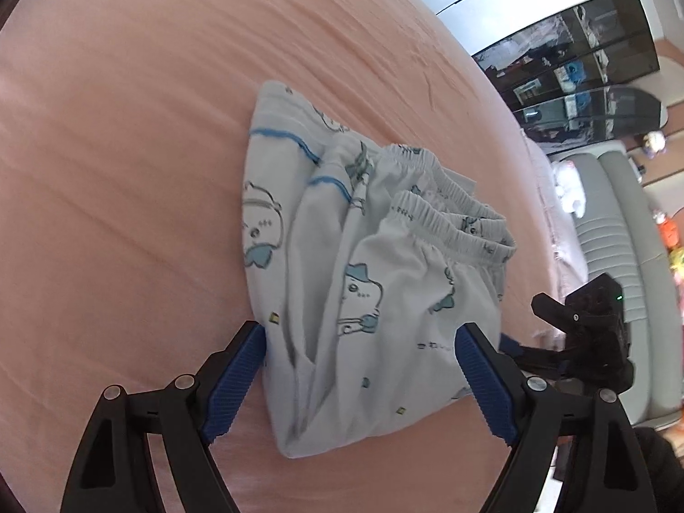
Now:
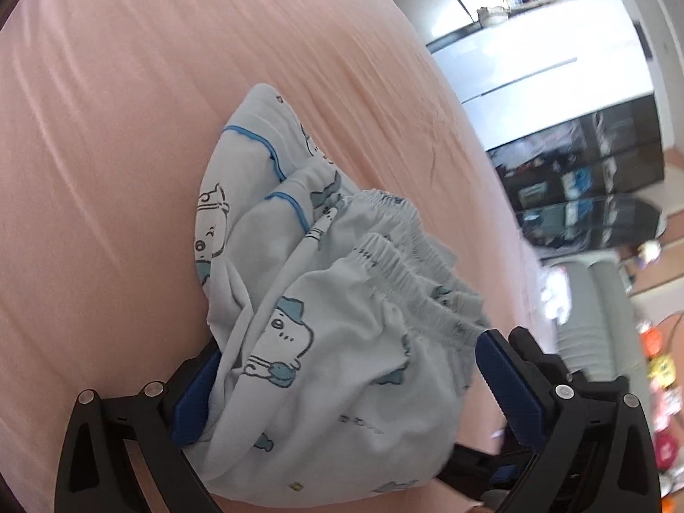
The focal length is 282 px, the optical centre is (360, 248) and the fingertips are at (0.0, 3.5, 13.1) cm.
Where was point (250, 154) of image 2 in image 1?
[283, 152]
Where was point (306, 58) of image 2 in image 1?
[288, 29]
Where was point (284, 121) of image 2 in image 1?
[300, 110]
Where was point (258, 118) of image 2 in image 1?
[277, 115]
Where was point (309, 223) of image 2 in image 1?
[350, 193]
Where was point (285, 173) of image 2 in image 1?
[317, 155]
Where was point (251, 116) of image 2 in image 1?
[271, 115]
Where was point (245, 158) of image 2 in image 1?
[281, 157]
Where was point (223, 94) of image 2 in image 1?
[232, 97]
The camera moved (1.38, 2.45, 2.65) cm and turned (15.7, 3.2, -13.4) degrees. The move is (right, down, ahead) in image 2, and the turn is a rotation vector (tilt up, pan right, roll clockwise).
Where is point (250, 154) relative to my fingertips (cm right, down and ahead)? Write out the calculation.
Match in image 1: (283, 152)
Lens distortion: noticeable, but triangulation still works here
Without the rotation = (283, 152) rotated by (-15.7, -3.2, 13.4) degrees = (286, 215)
Parallax in y = 215 - 154 = 61 px
Pixels from centre = 215 - 248 = -33 px
Depth = (focal length · move down - pixels from centre · move ahead) / parallax = (282 · 2.45 - (-33) · 2.65) / 61 = (690.9 - (-87.45)) / 61 = 778.35 / 61 = 12.8 cm
Right of the camera ≈ -5.5 cm
Down from the camera ≈ -4.7 cm
Offset = (right, down, depth) - fingertips = (-5.5, -4.7, 12.8) - (0.0, 3.5, 13.1) = (-5.5, -8.2, -0.3) cm
Between the fingers? no
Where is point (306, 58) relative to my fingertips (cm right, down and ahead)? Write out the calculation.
Match in image 1: (288, 29)
Lens distortion: too large to triangulate
Depth by eye ≈ 22.6 cm
Right of the camera ≈ -5.3 cm
Down from the camera ≈ -18.6 cm
Offset = (right, down, depth) - fingertips = (-5.3, -18.6, 22.6) - (0.0, 3.5, 13.1) = (-5.3, -22.1, 9.5) cm
Between the fingers? no
